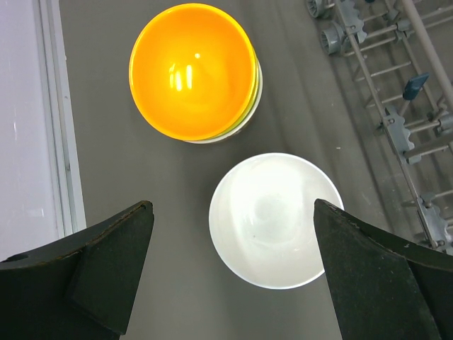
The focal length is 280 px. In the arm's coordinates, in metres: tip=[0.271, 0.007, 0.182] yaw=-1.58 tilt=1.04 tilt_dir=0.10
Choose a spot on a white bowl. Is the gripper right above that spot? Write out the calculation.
White bowl: at (262, 227)
Where the gripper would land: (260, 211)
Gap right in the image ≈ 0.001 m
Gap up in the image ≈ -0.017 m
Image right, in the arm's axes = (cos(yaw), sin(yaw)) = (cos(-1.58), sin(-1.58)) = (-0.009, -1.000)
Image up, in the arm's axes = (-sin(yaw), cos(yaw)) = (1.000, -0.009)
Move = gap right · image right + gap up · image up = 0.001 · (-0.009, -1.000) + (-0.017) · (1.000, -0.009) = (-0.017, -0.001) m
Target = tip + move = (0.271, 0.007) + (-0.017, -0.001) = (0.254, 0.006) m
Length of the move = √((-0.017)² + (-0.001)²) = 0.017 m
Lined up (within 0.02 m)? 0.017 < 0.02, so yes
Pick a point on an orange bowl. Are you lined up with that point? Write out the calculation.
Orange bowl: at (192, 65)
Where the gripper would land: (260, 211)
Gap right in the image ≈ -0.053 m
Gap up in the image ≈ 0.134 m
Image right, in the arm's axes = (cos(yaw), sin(yaw)) = (cos(-1.58), sin(-1.58)) = (-0.009, -1.000)
Image up, in the arm's axes = (-sin(yaw), cos(yaw)) = (1.000, -0.009)
Move = gap right · image right + gap up · image up = -0.053 · (-0.009, -1.000) + 0.134 · (1.000, -0.009) = (0.134, 0.052) m
Target = tip + move = (0.271, 0.007) + (0.134, 0.052) = (0.405, 0.059) m
Length of the move = √(0.134² + 0.052²) = 0.144 m
Lined up (within 0.02 m)? 0.144 ≥ 0.02, so no
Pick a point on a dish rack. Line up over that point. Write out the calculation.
Dish rack: at (378, 18)
Where the gripper would land: (260, 211)
Gap right in the image ≈ 0.136 m
Gap up in the image ≈ 0.212 m
Image right, in the arm's axes = (cos(yaw), sin(yaw)) = (cos(-1.58), sin(-1.58)) = (-0.009, -1.000)
Image up, in the arm's axes = (-sin(yaw), cos(yaw)) = (1.000, -0.009)
Move = gap right · image right + gap up · image up = 0.136 · (-0.009, -1.000) + 0.212 · (1.000, -0.009) = (0.211, -0.138) m
Target = tip + move = (0.271, 0.007) + (0.211, -0.138) = (0.482, -0.131) m
Length of the move = √(0.211² + (-0.138)²) = 0.252 m
Already lined up (within 0.02 m)? 0.252 ≥ 0.02, so no
